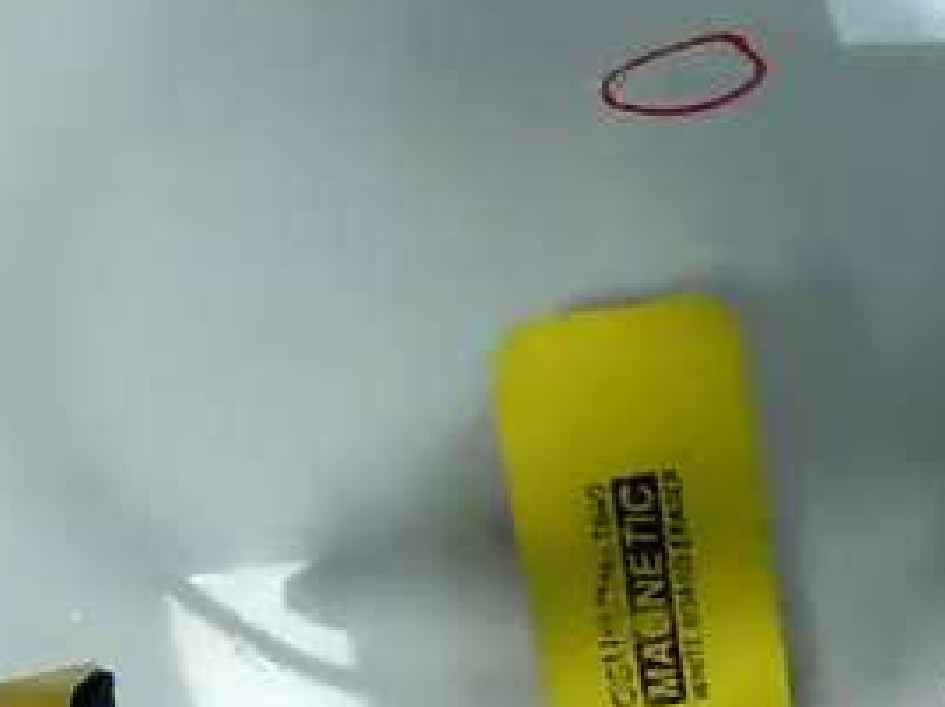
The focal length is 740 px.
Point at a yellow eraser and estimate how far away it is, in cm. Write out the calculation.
Position in the image: (628, 411)
Edges: (531, 594), (769, 554)
Size in pixels = √((769 - 531)² + (594 - 554)²) = 241 px
Real size ≈ 4.7 cm
Distance from the camera = focal length × real size / size in pixels = 740 × 4.7 / 241 = 14.4 cm
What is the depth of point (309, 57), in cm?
17.9
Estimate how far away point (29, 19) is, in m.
0.187
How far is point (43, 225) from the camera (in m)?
0.176
